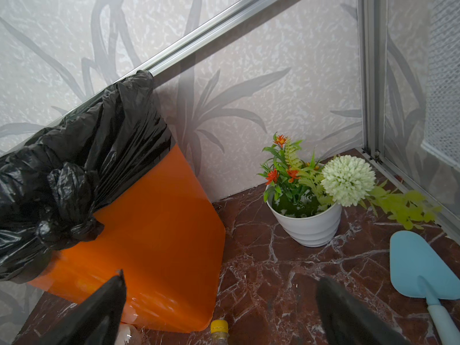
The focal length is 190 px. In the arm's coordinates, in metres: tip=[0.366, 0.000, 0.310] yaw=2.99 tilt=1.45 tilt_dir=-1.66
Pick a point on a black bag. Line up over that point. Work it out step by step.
Black bag: at (23, 209)
Going straight down, the gripper lands: below the picture
Offset right in the picture ≈ -0.141 m
Offset up in the picture ≈ 0.062 m
Picture right, in the arm's axes = (cos(yaw), sin(yaw)) = (cos(2.99), sin(2.99)) = (-0.989, 0.151)
Picture up, in the arm's axes = (-sin(yaw), cos(yaw)) = (-0.151, -0.989)
Move = offset right * picture right + offset up * picture up = -0.141 * (-0.989, 0.151) + 0.062 * (-0.151, -0.989) = (0.130, -0.083) m
Target = tip + move = (0.366, 0.000) + (0.130, -0.083) = (0.496, -0.083) m
Length of the move = sqrt(0.130^2 + (-0.083)^2) = 0.154 m
Lined up before moving (within 0.02 m)? 0.154 >= 0.02, so no
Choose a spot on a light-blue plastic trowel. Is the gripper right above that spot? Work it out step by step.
Light-blue plastic trowel: at (421, 276)
Going straight down, the gripper lands: below the picture
Offset right in the picture ≈ 0.189 m
Offset up in the picture ≈ 0.101 m
Picture right, in the arm's axes = (cos(yaw), sin(yaw)) = (cos(2.99), sin(2.99)) = (-0.989, 0.151)
Picture up, in the arm's axes = (-sin(yaw), cos(yaw)) = (-0.151, -0.989)
Move = offset right * picture right + offset up * picture up = 0.189 * (-0.989, 0.151) + 0.101 * (-0.151, -0.989) = (-0.202, -0.071) m
Target = tip + move = (0.366, 0.000) + (-0.202, -0.071) = (0.164, -0.071) m
Length of the move = sqrt((-0.202)^2 + (-0.071)^2) = 0.214 m
Lined up (within 0.02 m)? 0.214 >= 0.02, so no
